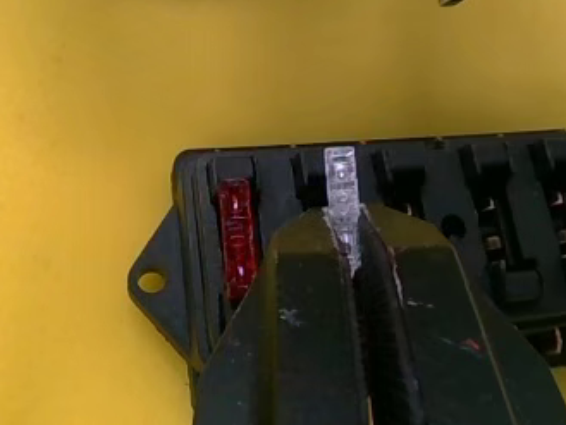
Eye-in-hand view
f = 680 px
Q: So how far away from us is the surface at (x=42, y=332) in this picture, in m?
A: Maybe 0.121 metres.
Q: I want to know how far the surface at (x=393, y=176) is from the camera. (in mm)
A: 120 millimetres or so.
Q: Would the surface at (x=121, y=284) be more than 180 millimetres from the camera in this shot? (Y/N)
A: N
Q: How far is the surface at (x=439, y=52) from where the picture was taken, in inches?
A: Estimated at 6.1 inches.
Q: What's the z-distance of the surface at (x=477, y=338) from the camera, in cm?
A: It's 6.8 centimetres away.
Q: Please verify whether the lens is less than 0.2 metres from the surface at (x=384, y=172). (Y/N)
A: Y
